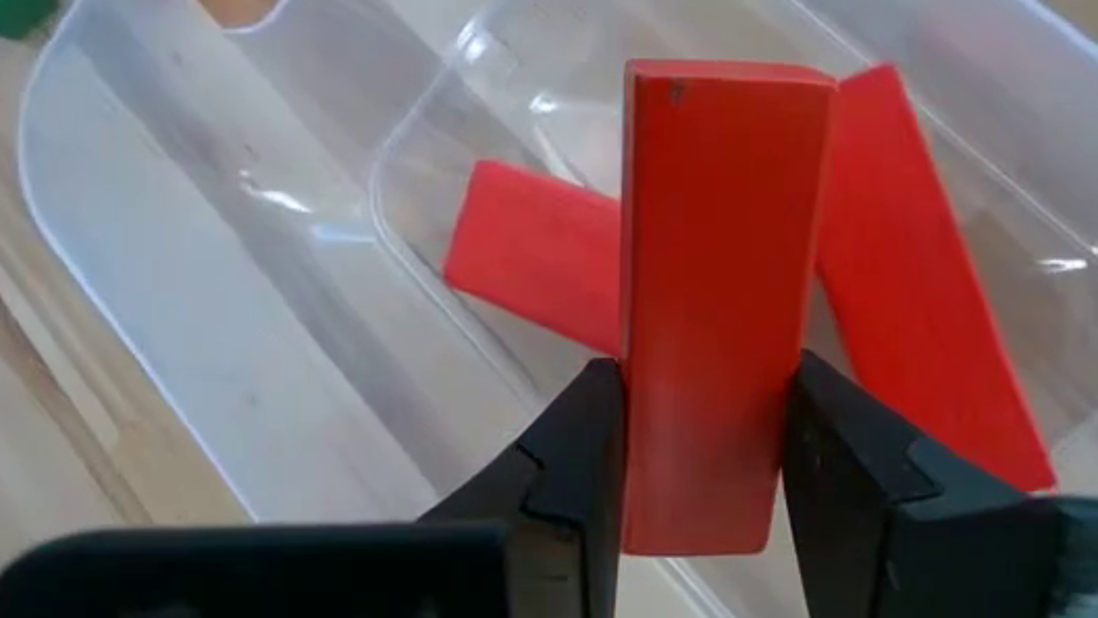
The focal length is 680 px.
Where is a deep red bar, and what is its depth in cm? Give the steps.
Pixel: (726, 130)
Endpoints: (621, 306), (802, 313)
Apparent span = sqrt((802 - 621)^2 + (313 - 306)^2) = 181 px
Actual span ≈ 2.3 cm
Depth = focal length * actual span / apparent span = 680 * 2.3 / 181 = 8.6 cm
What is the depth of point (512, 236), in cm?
14.5
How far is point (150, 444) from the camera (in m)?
0.217
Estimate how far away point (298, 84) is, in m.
0.202
